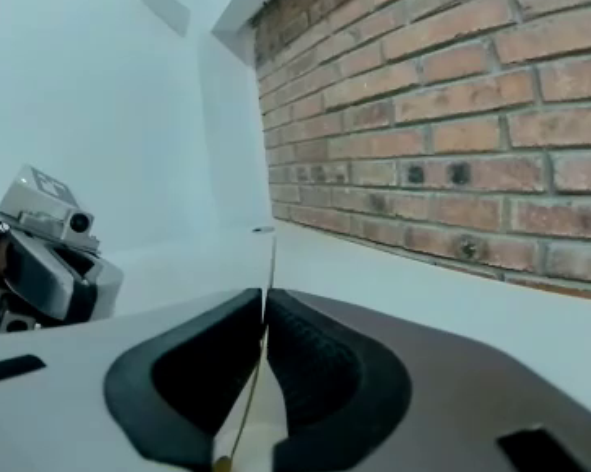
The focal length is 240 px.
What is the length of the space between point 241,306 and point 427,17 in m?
0.496

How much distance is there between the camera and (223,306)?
0.097m

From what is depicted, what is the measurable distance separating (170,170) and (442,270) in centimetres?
81.2

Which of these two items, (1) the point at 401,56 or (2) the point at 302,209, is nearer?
(1) the point at 401,56

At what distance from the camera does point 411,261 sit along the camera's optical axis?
0.451m

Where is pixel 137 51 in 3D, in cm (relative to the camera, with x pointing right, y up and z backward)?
(-55.7, 62.7, -60.0)

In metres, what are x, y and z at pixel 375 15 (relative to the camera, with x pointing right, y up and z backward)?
(0.171, 0.419, -0.353)

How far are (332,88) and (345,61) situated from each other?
0.237 feet

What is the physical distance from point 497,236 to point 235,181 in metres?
0.715

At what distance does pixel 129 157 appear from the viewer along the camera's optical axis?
682 mm

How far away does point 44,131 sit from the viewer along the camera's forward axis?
1.691ft

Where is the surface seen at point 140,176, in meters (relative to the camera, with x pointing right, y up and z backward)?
(-0.517, 0.181, -0.713)

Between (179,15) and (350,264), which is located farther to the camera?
(179,15)

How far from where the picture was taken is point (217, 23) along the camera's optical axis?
1.850 feet

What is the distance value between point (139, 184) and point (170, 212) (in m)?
0.142

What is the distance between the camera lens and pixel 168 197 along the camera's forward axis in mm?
771

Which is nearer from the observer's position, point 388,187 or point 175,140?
point 388,187

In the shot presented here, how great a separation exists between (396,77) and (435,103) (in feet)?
0.306

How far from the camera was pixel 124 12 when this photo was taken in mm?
527

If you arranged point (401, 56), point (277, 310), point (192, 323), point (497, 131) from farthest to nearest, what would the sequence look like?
point (401, 56)
point (497, 131)
point (277, 310)
point (192, 323)

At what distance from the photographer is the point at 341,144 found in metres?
0.539

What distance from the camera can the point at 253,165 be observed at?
2.649 feet

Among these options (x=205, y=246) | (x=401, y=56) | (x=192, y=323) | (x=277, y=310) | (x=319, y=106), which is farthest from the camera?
(x=205, y=246)
